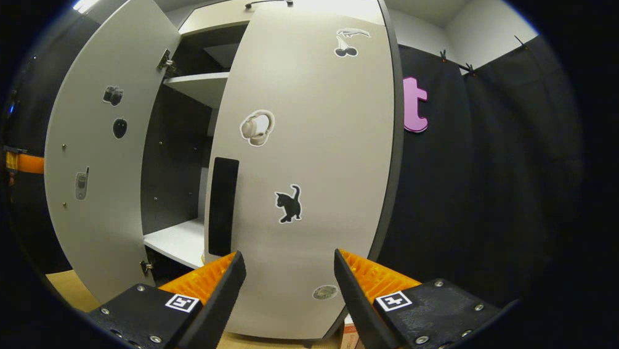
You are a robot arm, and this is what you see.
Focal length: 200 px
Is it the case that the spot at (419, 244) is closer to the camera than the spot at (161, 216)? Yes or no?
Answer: no
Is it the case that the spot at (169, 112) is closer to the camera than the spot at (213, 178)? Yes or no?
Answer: no
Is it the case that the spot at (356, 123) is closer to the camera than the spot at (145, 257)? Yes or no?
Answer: yes
